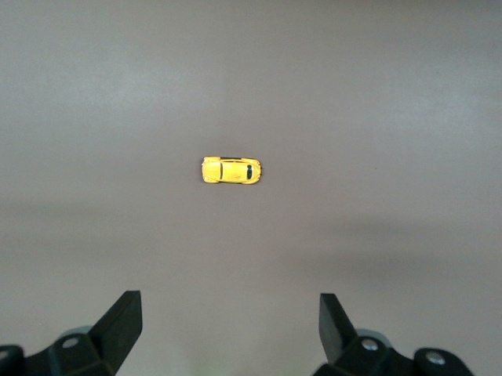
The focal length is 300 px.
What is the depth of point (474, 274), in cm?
59.3
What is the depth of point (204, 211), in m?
0.58
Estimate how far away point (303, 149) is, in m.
0.56
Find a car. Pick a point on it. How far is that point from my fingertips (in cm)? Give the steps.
Where the fingertips would meet: at (232, 299), depth ≈ 16.4 cm
Car: at (232, 170), depth ≈ 53.1 cm
Forward = object depth - fingertip depth = 53.1 - 16.4 = 36.7 cm
Right of the fingertips ≈ -2.5 cm
Down from the fingertips ≈ -9.3 cm
Distance = √(forward² + right² + down²) = √(36.7² + (-2.5)² + (-9.3)²) = 37.9 cm
